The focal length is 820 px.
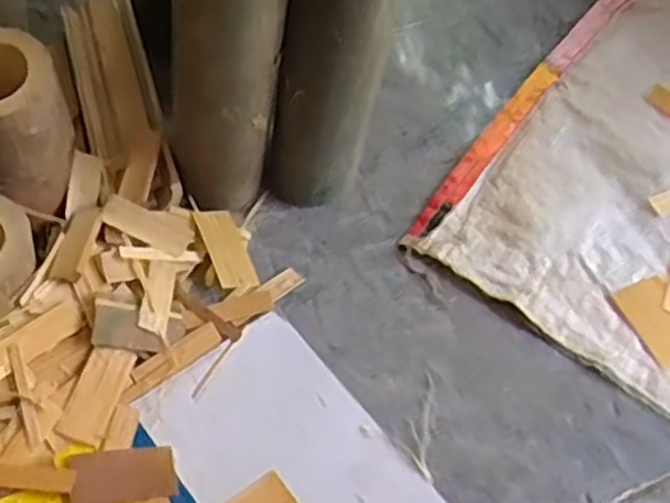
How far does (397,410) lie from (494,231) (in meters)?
0.199

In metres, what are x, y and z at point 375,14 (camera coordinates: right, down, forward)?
(0.028, -0.169, 0.579)

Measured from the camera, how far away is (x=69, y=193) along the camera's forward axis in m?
0.662

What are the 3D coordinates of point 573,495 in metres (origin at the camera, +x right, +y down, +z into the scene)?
(0.168, 0.174, 0.617)

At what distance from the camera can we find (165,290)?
2.074 feet

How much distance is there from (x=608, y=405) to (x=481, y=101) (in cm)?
32.7

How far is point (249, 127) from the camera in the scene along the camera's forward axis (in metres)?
0.634

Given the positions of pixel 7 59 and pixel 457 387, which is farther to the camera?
pixel 457 387

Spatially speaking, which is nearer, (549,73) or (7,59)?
(7,59)

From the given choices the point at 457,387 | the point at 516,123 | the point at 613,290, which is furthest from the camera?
the point at 516,123

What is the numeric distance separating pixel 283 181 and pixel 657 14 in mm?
512

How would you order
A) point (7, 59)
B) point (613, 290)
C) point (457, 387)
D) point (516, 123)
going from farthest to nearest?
point (516, 123), point (613, 290), point (457, 387), point (7, 59)

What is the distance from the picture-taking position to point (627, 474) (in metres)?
0.633

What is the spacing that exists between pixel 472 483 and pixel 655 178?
1.184 ft

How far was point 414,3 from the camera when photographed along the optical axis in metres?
0.937

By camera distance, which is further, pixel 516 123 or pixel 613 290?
pixel 516 123

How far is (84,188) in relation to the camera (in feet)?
2.208

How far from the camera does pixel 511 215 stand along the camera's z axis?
749mm

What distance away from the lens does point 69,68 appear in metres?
0.759

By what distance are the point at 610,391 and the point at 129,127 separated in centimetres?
45.6

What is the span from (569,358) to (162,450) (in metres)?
0.329

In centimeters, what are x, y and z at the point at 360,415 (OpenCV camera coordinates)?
(1.7, 12.0, 61.6)

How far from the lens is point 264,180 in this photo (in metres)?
0.726
